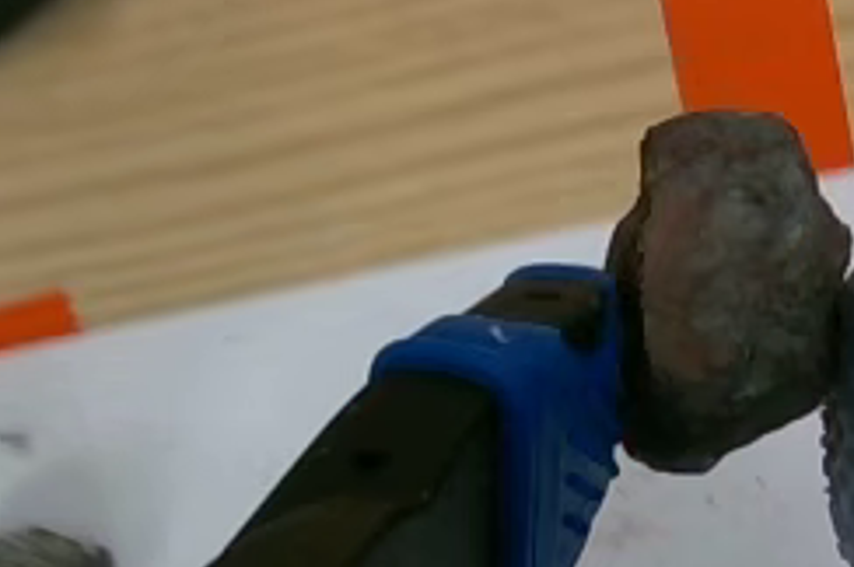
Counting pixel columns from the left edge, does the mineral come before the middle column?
no

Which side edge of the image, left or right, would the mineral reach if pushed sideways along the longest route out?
left

